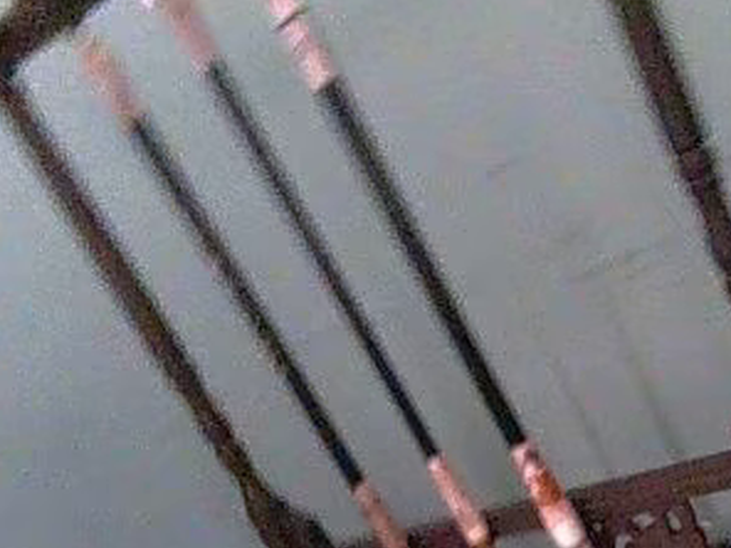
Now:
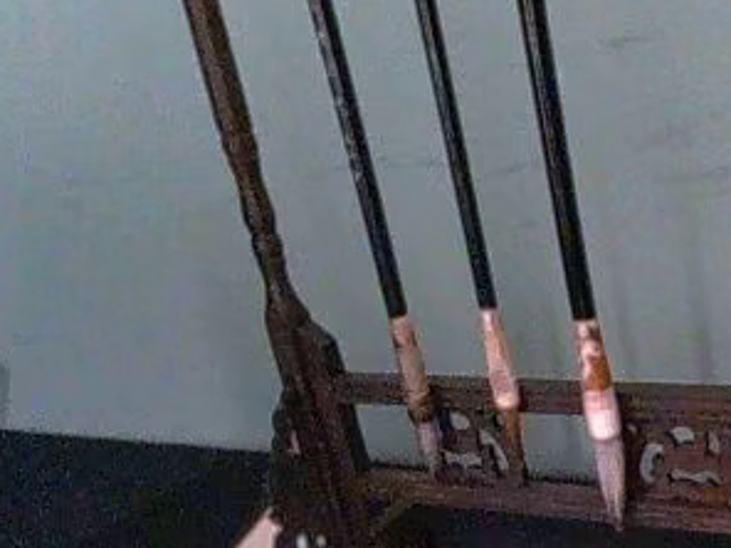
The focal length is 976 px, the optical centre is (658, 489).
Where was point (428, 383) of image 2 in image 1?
[404, 536]
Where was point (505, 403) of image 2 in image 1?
[476, 536]
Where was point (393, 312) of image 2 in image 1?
[354, 481]
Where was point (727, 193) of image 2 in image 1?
[636, 274]
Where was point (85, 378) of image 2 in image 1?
out of view
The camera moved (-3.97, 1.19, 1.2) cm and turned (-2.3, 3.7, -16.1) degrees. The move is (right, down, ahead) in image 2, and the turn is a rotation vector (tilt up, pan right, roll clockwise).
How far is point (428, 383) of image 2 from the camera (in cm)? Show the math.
Same point in image 1: (404, 536)
Lens distortion: small
Without the rotation = (404, 536) rotated by (2.3, -3.7, 16.1) degrees = (339, 415)
Shift in x = 339 - 428 = -89 px
Pixels from centre = 339 - 658 = -319 px
Depth = (focal length * move right - pixels from centre * move ahead) / shift = (976 * (-3.97) - (-319) * 1.2) / (-89) = (-3874.72 - (-382.8)) / (-89) = -3491.92 / (-89) = 39.2 cm
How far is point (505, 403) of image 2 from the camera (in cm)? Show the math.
Same point in image 1: (476, 536)
Lens distortion: small
Without the rotation = (476, 536) rotated by (2.3, -3.7, 16.1) degrees = (410, 436)
Shift in x = 410 - 505 = -95 px
Pixels from centre = 410 - 658 = -248 px
Depth = (focal length * move right - pixels from centre * move ahead) / shift = (976 * (-3.97) - (-248) * 1.2) / (-95) = (-3874.72 - (-297.6)) / (-95) = -3577.12 / (-95) = 37.7 cm
